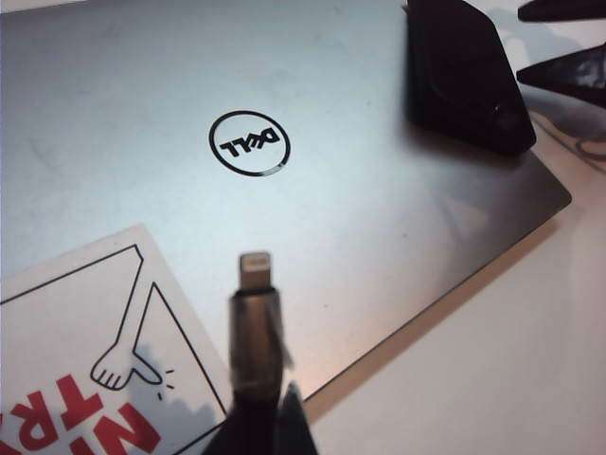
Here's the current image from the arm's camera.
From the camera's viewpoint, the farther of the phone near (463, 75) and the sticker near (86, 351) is the phone.
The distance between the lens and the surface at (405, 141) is 24 cm.
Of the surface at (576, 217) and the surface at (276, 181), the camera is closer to the surface at (276, 181).
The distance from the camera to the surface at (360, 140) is 24 cm.
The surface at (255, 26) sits 25 cm from the camera.
